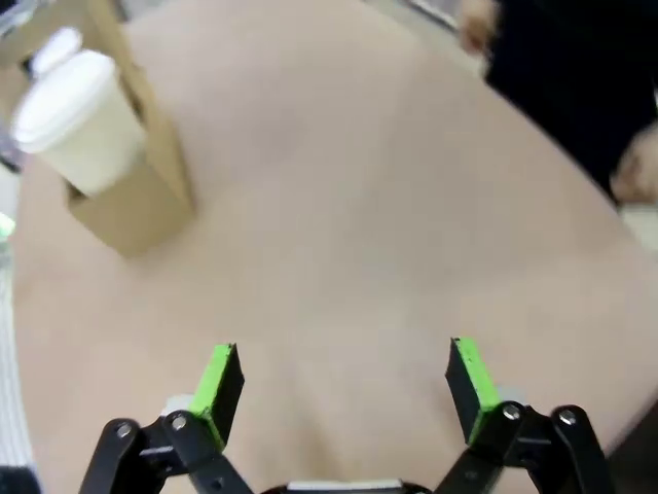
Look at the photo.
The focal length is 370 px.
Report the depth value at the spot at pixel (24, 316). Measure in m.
0.319 m.
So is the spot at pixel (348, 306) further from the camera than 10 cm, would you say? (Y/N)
Y.
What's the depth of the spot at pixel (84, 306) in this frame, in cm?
31.0 cm.
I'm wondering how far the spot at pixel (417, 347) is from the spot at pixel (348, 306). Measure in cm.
5.9 cm.
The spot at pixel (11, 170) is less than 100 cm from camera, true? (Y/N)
Y.
